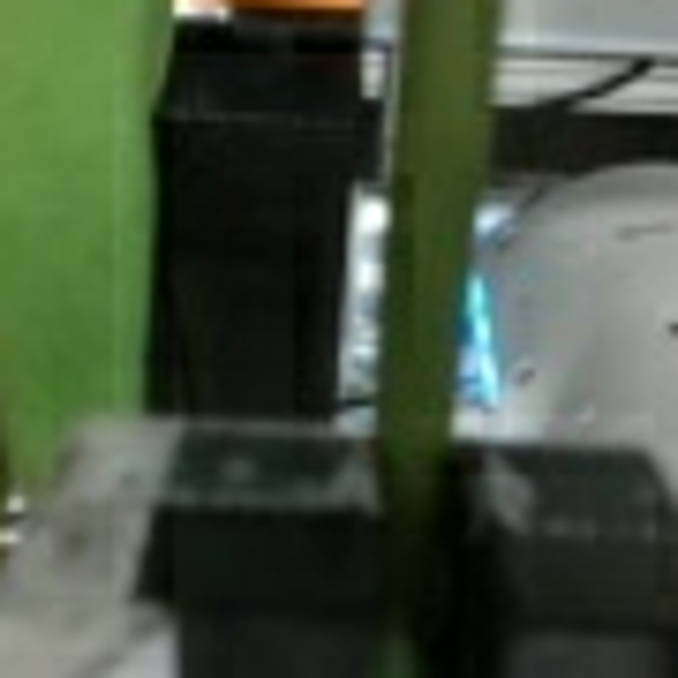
Given the spot at column 305, row 64 and the spot at column 606, row 312, the farther one from the lens is the spot at column 606, row 312.
Seen from the camera, the spot at column 523, row 335 lies at a depth of 44.1 cm.
The spot at column 553, row 244 has a depth from the camera of 46.1 cm.
Measured in 3D, the distance from the spot at column 606, row 312 to the spot at column 523, row 335 is 3.5 cm.
From the lens, the spot at column 493, row 297 is about 47.3 cm away.
The spot at column 636, row 297 sits 41.9 cm from the camera.
Relative to the camera, the spot at column 516, row 327 sits at a depth of 44.7 cm.
